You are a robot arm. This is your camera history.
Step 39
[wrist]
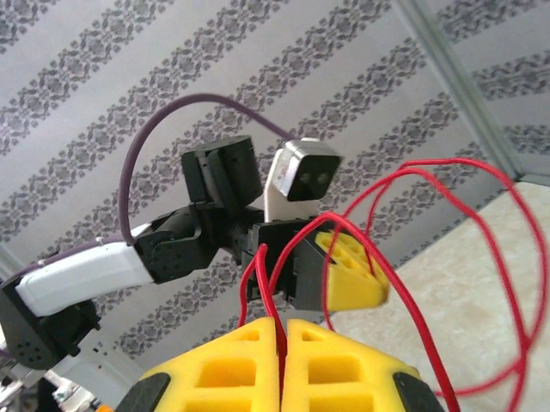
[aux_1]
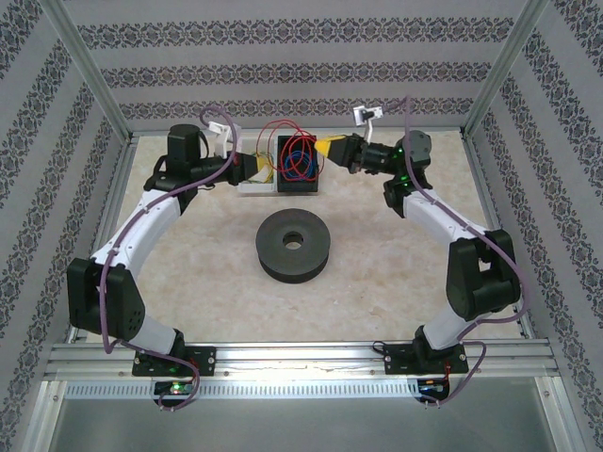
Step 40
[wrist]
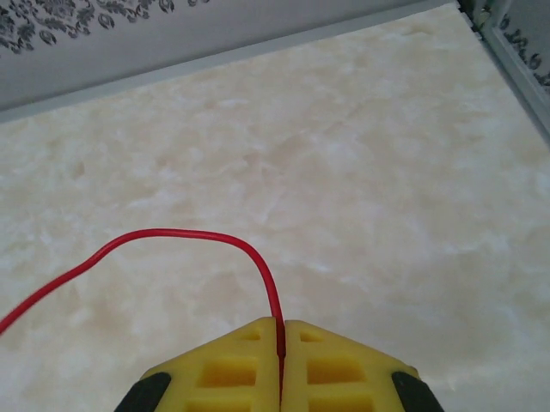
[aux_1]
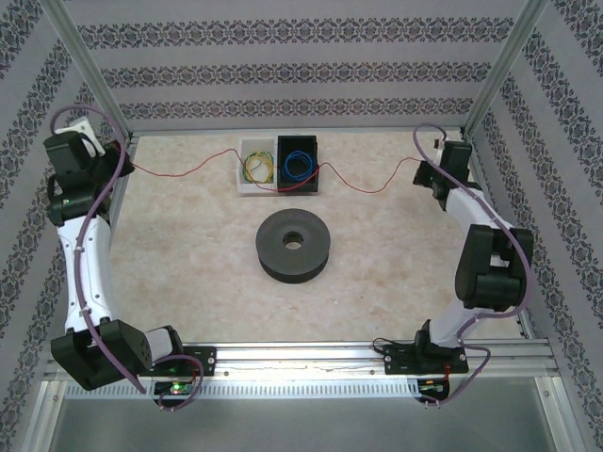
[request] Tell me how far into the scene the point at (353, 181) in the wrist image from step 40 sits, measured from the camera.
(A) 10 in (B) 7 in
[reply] A
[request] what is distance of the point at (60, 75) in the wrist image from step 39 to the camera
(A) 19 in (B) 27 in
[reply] B
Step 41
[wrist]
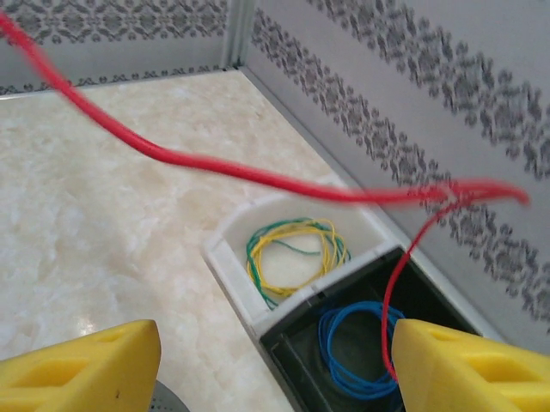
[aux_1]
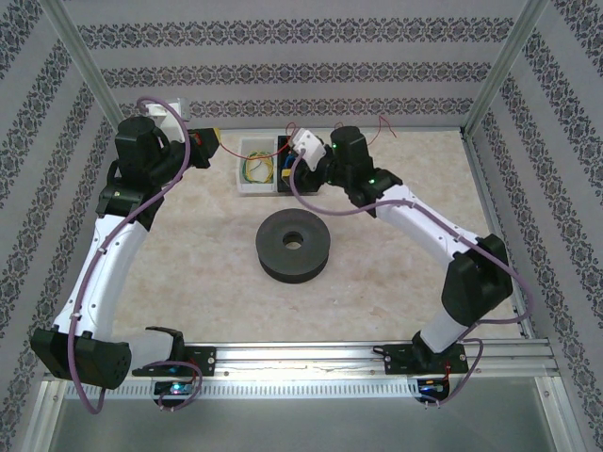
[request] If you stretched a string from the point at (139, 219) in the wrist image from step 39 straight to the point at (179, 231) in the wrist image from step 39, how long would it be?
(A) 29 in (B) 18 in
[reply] B
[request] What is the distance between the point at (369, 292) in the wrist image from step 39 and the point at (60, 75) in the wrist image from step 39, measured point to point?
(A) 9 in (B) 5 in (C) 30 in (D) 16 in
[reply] C
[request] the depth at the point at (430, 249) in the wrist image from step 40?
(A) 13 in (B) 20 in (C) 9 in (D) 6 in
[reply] C
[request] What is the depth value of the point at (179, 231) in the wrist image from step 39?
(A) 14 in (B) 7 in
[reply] A
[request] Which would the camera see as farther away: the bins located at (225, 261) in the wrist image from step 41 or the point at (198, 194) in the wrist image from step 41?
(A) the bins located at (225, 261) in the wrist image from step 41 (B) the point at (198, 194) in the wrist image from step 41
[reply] B
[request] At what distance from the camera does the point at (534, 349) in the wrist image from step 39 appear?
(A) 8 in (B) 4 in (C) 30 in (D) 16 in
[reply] D
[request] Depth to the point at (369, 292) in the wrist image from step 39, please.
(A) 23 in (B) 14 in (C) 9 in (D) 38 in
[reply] C
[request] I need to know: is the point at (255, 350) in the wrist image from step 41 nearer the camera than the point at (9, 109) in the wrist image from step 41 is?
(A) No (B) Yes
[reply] B
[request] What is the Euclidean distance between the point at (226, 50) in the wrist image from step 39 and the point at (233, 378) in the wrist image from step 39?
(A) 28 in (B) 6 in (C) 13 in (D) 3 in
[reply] A
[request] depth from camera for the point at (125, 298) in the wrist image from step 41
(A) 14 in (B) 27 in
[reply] A
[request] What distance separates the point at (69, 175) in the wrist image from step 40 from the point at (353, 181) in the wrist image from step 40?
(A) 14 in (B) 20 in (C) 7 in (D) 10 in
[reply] D
